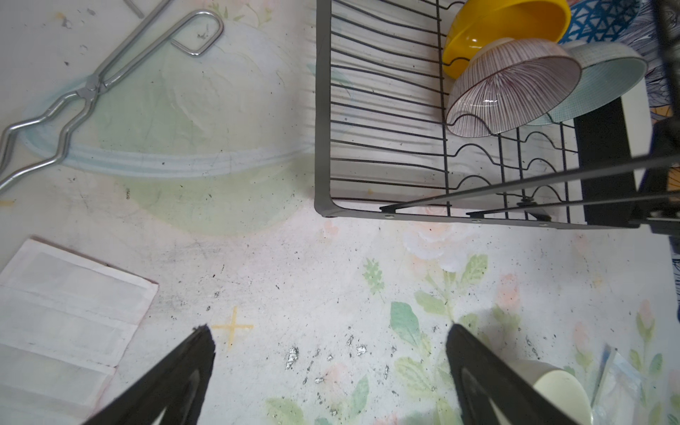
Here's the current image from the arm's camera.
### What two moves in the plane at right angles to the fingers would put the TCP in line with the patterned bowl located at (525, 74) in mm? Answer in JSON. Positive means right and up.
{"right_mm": 207, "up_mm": 90}

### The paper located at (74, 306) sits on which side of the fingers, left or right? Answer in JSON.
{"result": "left"}

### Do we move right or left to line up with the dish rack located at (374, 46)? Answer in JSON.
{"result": "right"}

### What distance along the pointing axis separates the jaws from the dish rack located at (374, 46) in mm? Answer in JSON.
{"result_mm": 265}

